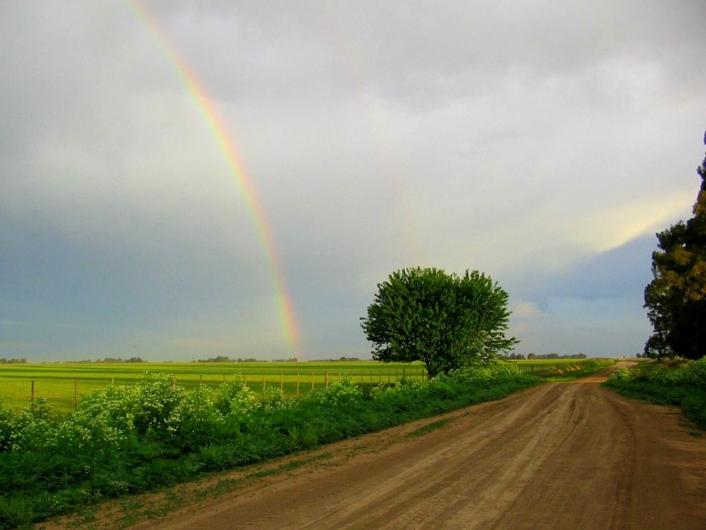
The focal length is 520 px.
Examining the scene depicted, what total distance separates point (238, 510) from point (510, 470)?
5.81m

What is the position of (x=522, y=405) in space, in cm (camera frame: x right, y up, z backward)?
(843, -703, -2572)

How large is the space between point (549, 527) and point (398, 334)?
3402 cm

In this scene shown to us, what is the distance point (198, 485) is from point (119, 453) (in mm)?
2087

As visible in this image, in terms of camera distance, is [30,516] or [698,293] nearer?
[30,516]

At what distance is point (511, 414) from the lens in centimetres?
2188

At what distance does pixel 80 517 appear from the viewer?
8.23 m

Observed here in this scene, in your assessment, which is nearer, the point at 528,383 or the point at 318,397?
the point at 318,397

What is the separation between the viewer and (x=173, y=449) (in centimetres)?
1219

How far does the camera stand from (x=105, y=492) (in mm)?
9471

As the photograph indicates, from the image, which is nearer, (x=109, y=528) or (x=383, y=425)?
(x=109, y=528)

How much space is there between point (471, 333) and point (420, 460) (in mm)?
32219

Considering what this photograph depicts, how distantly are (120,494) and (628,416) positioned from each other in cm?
1922

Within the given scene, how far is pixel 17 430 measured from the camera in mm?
11008

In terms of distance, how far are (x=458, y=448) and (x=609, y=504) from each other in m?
5.82

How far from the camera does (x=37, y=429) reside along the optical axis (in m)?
11.0

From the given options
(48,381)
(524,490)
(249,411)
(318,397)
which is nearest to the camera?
(524,490)

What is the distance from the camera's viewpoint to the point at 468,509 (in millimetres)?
8101

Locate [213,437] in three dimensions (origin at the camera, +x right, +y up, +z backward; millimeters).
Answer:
(-3552, -4398, -13112)

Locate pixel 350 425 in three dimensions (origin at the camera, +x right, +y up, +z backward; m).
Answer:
(-0.09, -5.32, -17.09)

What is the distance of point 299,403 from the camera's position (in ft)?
66.1

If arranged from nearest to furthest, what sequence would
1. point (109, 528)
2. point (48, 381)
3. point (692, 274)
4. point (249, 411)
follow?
point (109, 528) → point (249, 411) → point (692, 274) → point (48, 381)

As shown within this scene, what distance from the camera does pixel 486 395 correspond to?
30361 millimetres
